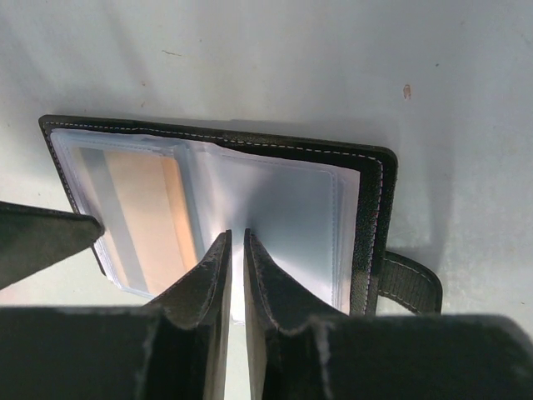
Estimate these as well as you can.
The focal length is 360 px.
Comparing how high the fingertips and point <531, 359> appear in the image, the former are higher.
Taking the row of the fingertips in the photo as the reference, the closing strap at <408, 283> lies below it.
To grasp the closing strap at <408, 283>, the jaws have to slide right.
